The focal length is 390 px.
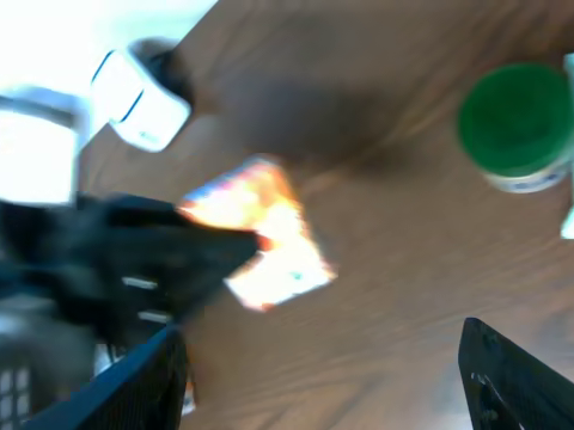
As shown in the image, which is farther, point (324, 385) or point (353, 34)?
point (353, 34)

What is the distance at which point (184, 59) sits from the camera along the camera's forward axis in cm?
58.6

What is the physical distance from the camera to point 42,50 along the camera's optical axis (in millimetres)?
561

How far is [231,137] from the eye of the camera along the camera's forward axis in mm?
496

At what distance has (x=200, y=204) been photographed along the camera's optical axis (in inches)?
8.12

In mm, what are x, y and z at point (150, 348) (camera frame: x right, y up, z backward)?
(-28, -27, -81)

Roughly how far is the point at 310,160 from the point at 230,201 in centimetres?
22.5

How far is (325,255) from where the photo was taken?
1.261ft

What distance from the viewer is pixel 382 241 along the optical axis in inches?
13.74

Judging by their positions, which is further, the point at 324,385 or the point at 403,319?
the point at 324,385

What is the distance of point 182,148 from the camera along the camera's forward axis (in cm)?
55.8

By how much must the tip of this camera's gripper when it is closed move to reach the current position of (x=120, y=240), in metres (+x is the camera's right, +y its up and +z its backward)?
(-0.081, 0.023, -0.083)

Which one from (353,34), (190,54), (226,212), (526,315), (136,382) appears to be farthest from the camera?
(190,54)

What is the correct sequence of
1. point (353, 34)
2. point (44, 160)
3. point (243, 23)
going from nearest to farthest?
1. point (44, 160)
2. point (353, 34)
3. point (243, 23)

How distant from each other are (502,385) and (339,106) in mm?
362

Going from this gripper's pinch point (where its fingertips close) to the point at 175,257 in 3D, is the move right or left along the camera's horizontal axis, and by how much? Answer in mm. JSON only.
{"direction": "left", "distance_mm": 60}

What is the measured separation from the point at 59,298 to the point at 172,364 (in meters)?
0.115

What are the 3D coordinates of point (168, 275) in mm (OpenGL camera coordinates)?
(-57, -29, -192)

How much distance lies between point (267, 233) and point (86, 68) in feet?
1.783

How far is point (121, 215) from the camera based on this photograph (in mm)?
208

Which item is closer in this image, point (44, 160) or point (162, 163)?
point (44, 160)

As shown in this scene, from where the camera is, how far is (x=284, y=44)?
0.462m

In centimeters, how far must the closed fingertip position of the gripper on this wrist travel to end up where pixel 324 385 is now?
30.0

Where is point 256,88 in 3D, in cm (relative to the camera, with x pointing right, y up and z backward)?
(-3.7, 15.5, -48.1)

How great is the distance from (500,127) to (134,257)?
21.4 cm

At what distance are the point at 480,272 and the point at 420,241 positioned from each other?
2.13 inches

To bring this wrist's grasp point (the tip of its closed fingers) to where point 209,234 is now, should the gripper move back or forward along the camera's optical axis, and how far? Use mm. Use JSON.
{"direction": "forward", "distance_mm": 102}
